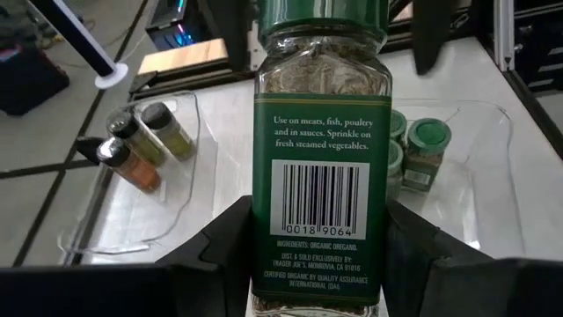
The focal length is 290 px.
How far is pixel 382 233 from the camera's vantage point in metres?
0.083

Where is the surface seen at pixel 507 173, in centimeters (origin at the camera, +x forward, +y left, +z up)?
(38.5, -30.6, -1.7)

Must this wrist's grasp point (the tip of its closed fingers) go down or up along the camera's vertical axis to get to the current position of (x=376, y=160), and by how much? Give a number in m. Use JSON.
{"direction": "up", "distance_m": 0.019}

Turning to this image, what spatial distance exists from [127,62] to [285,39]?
280.1cm

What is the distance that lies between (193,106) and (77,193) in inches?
61.03

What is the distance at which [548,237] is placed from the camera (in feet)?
1.097

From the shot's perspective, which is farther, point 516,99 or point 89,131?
point 89,131

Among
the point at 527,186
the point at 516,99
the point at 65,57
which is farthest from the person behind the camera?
the point at 65,57

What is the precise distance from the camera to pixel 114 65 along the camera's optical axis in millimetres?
2378

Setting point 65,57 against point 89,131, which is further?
point 65,57

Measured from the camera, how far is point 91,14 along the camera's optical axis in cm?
315.4

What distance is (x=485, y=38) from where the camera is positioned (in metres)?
0.522

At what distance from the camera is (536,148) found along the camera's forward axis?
0.396 meters

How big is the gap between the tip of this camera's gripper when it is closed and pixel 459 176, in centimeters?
37.3

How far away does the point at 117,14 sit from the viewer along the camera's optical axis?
3001 mm

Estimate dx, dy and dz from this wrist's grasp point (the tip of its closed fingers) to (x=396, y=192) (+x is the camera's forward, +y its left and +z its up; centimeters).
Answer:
(26.2, -13.7, -2.2)

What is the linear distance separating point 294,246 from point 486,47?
610mm

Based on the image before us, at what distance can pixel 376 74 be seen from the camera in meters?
0.087

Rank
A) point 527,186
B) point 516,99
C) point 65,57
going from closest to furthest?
1. point 527,186
2. point 516,99
3. point 65,57

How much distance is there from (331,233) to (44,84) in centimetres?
302.5

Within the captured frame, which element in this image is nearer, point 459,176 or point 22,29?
point 459,176

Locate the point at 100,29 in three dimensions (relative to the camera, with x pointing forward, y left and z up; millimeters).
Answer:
(2889, 1871, 1348)

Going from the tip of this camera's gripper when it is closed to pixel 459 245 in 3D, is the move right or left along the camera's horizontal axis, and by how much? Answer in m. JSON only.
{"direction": "right", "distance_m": 0.032}

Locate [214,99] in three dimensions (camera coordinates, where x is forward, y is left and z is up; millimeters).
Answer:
(605, 147, 130)

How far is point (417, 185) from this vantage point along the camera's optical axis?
378 mm

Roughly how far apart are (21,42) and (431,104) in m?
2.908

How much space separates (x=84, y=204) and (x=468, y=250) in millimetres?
605
